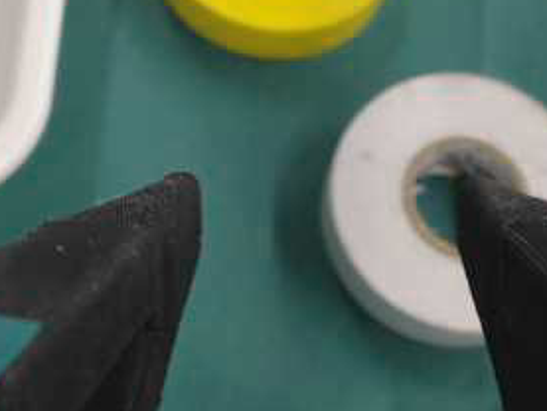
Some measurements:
The spot at (397, 34) sits 34.9 centimeters from the camera.
The range from the camera to the spot at (512, 368) is 13.2 centimeters.
As the crow flies, the spot at (194, 78) to the spot at (411, 269) is 8.0 centimeters.
From the lens, the spot at (194, 78) is about 33.7 centimeters away.
The spot at (411, 269) sits 30.9 centimeters from the camera.
